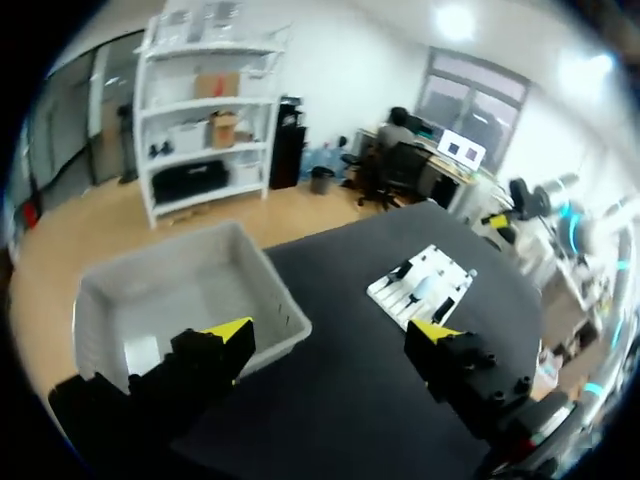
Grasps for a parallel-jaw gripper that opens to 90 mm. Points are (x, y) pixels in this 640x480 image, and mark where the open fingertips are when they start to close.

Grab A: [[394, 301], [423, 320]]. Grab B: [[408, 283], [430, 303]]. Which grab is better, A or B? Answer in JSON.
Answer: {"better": "B", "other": "misses"}

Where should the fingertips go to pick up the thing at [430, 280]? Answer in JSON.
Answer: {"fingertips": [[410, 285], [428, 299]]}

